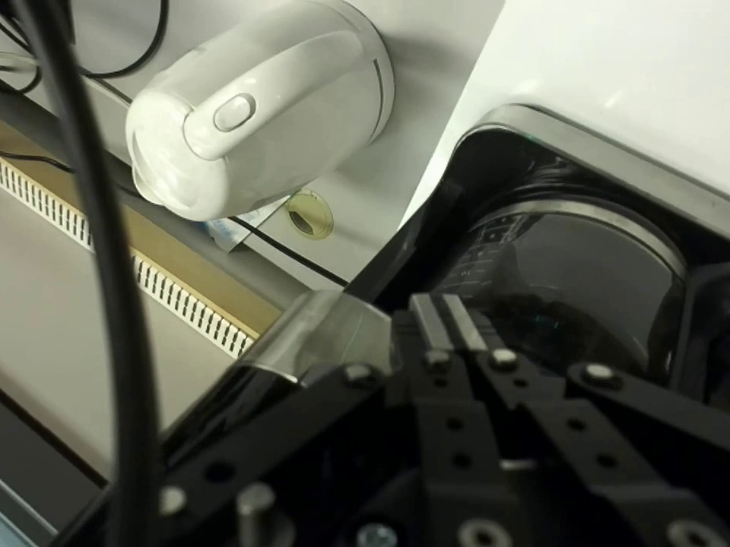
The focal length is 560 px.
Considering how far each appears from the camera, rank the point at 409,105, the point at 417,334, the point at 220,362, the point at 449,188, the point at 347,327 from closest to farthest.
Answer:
the point at 417,334 < the point at 347,327 < the point at 449,188 < the point at 409,105 < the point at 220,362

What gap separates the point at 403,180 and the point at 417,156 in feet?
0.109

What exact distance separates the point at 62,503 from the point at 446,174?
18.32 inches

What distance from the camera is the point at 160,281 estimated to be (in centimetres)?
66.6

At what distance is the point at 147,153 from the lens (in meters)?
0.420

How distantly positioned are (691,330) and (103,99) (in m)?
0.766

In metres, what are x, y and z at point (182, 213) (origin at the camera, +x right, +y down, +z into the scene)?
(-0.146, -0.048, 0.439)

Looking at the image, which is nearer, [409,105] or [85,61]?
[409,105]

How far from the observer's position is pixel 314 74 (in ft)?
1.281

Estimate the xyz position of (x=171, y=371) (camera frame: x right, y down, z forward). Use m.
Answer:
(-0.225, 0.115, 0.638)

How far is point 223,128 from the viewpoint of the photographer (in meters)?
0.375

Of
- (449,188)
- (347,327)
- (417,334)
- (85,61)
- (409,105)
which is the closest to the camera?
(417,334)

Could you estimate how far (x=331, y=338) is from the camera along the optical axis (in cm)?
19.2

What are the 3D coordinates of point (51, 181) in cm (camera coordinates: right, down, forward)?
(-40.3, -11.9, 69.6)

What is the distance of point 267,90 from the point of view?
369 mm

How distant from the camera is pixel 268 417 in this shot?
0.342ft

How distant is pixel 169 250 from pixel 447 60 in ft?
1.296

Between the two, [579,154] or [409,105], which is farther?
[409,105]

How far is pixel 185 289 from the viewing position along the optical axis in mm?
652

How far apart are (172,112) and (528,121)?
9.55 inches

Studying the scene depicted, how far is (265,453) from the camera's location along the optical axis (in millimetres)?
94

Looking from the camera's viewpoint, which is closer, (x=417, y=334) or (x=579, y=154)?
(x=417, y=334)

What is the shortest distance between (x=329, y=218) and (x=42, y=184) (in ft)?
1.214
